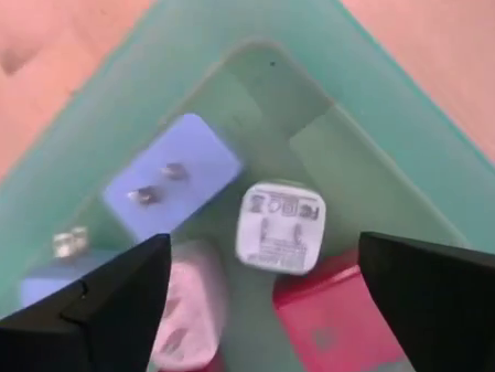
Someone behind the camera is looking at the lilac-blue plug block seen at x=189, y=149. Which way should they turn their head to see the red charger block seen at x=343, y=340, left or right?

right

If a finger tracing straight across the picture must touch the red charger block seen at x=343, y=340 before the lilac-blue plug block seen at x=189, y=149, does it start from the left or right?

right

